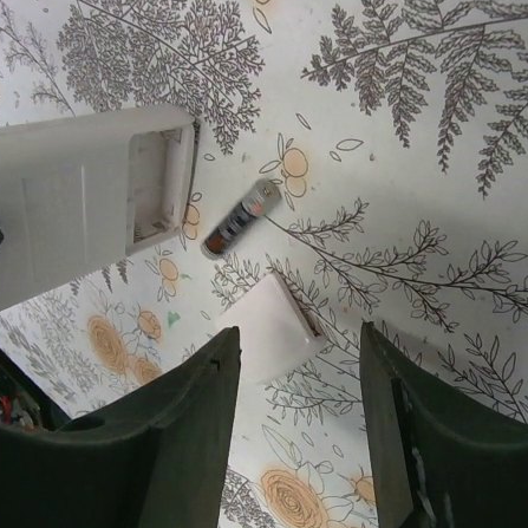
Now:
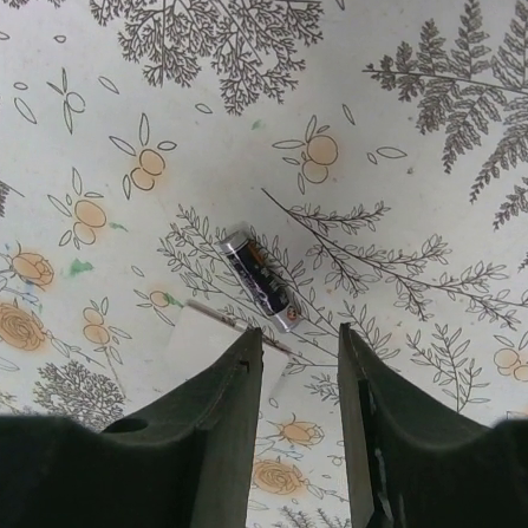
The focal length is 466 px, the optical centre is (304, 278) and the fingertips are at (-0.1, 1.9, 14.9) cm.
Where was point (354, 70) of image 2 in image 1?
[295, 79]
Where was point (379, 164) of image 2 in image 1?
[343, 160]
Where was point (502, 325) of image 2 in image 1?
out of view
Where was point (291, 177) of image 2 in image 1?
[280, 197]
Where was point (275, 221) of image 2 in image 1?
[281, 244]
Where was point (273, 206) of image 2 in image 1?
[275, 229]
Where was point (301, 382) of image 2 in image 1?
[355, 423]
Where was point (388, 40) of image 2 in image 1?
[310, 41]
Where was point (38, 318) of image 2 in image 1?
[159, 368]
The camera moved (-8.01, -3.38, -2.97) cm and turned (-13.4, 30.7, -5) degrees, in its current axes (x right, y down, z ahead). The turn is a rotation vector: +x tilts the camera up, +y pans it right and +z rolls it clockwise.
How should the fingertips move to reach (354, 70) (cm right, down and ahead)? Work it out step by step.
Same point in image 1: (295, 79)
Lens distortion: small
Corrected for the turn = (295, 79) rotated by (13.4, -30.7, 5) degrees = (20, -136)
Disparity in x = 20 − 354 = -334 px
Pixels from centre = 20 − 304 = -284 px
Depth = (focal length × move right − pixels from centre × move ahead) / disparity = (466 × (-8.01) − (-284) × (-2.97)) / (-334) = (-3732.66 − 843.48) / (-334) = -4576.14 / (-334) = 13.7 cm
Right of the camera = (x − centre x) × depth / focal length = (354 − 304) × 13.7 / 466 = 1.5 cm
Down from the camera = (y − centre y) × depth / focal length = (70 − 278) × 13.7 / 466 = -6.1 cm
Offset = (right, down, depth) − fingertips = (1.5, -6.1, 13.7) − (-0.1, 1.9, 14.9) = (1.6, -8.0, -1.2) cm
Between the fingers? no
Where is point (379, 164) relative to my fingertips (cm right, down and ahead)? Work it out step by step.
Same point in image 1: (343, 160)
Lens distortion: small
Corrected for the turn = (343, 160) rotated by (13.4, -30.7, 5) degrees = (86, 4)
Disparity in x = 86 − 379 = -293 px
Pixels from centre = 86 − 304 = -218 px
Depth = (focal length × move right − pixels from centre × move ahead) / disparity = (466 × (-8.01) − (-218) × (-2.97)) / (-293) = (-3732.66 − 647.46) / (-293) = -4380.12 / (-293) = 14.9 cm
Right of the camera = (x − centre x) × depth / focal length = (379 − 304) × 14.9 / 466 = 2.4 cm
Down from the camera = (y − centre y) × depth / focal length = (164 − 278) × 14.9 / 466 = -3.6 cm
Offset = (right, down, depth) − fingertips = (2.4, -3.6, 14.9) − (-0.1, 1.9, 14.9) = (2.5, -5.5, 0.0) cm
Between the fingers? no
